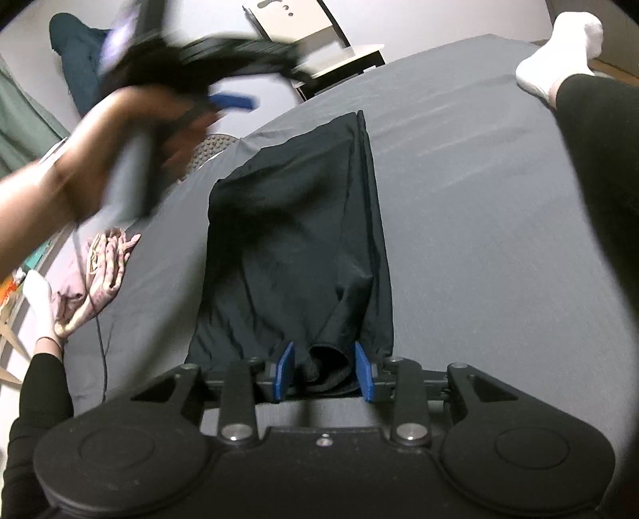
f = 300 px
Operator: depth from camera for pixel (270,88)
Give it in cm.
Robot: 126 centimetres
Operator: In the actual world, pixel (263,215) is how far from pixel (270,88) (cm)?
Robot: 132 centimetres
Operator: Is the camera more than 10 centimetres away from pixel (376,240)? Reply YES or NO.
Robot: YES
